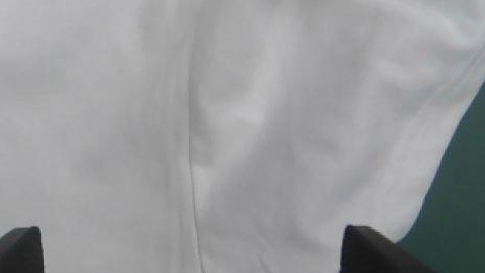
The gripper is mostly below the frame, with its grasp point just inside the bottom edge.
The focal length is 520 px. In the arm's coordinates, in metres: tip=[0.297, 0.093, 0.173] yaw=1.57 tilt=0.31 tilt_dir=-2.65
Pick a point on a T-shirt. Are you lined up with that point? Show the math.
T-shirt: pixel (189, 87)
Spot straight below the gripper: (219, 183)
Error right in the image ~ -0.013 m
Error up in the image ~ 0.040 m
Image right, in the arm's axes = (cos(yaw), sin(yaw)) = (cos(1.57), sin(1.57)) = (0.001, 1.000)
Image up, in the arm's axes = (-sin(yaw), cos(yaw)) = (-1.000, 0.001)
Move = error right * image right + error up * image up = -0.013 * (0.001, 1.000) + 0.040 * (-1.000, 0.001) = (-0.040, -0.013) m
Target = tip + move = (0.297, 0.093) + (-0.040, -0.013) = (0.257, 0.080) m
Length of the move = sqrt((-0.040)**2 + (-0.013)**2) = 0.042 m
Lined up (within 0.02 m)? 0.042 >= 0.02, so no
